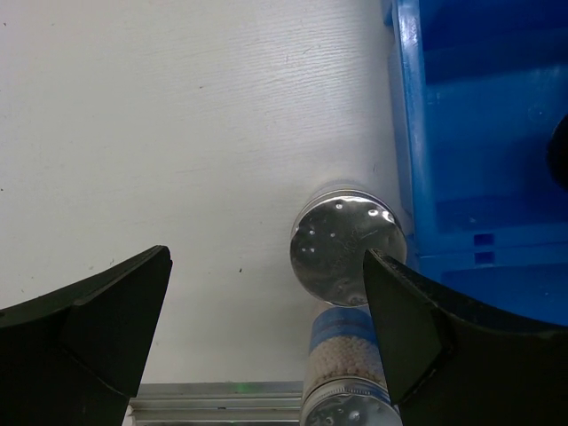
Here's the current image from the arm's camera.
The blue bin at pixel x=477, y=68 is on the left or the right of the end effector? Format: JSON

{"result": "right"}

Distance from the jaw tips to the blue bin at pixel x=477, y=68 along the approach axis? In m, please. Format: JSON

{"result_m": 0.188}

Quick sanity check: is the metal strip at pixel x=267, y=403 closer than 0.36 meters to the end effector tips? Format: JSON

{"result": true}

